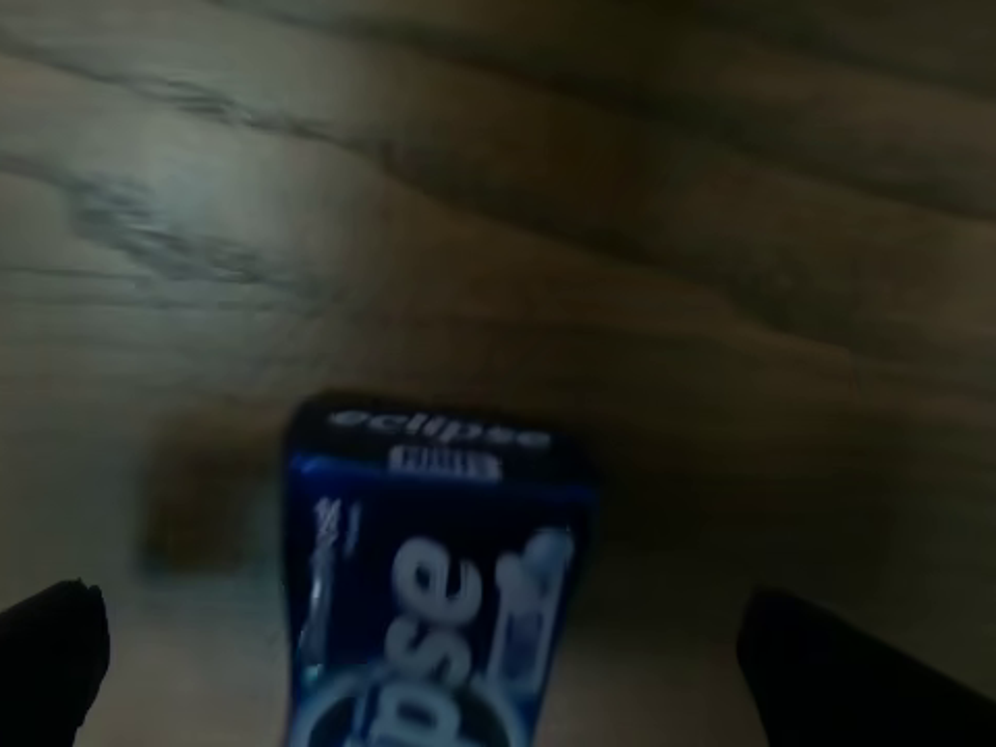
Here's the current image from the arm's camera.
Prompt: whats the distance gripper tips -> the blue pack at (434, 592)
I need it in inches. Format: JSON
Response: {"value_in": 0.7}

